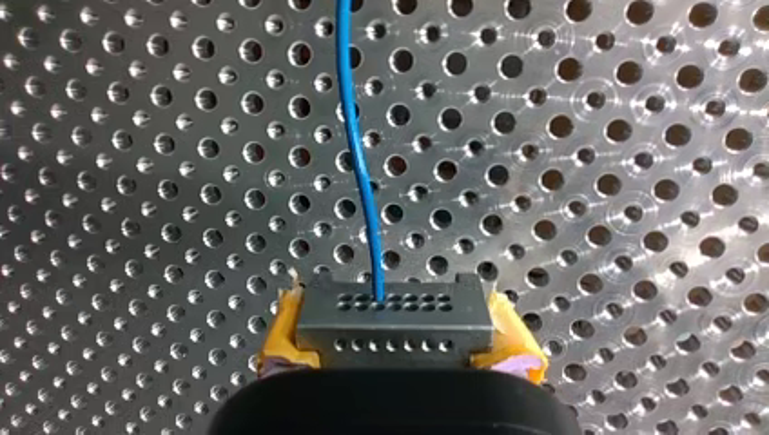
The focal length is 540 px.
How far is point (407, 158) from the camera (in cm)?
21.6
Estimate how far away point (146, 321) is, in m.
0.265
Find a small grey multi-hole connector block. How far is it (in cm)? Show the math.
Pixel: (419, 330)
Opposite edges: (300, 320), (490, 320)
Size in the image = 490 - 300 = 190 px
True size ~ 4.0 cm
Distance from the camera = focal length * true size / size in the image = 540 * 4.0 / 190 = 11.4 cm
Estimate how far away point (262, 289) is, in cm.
25.0
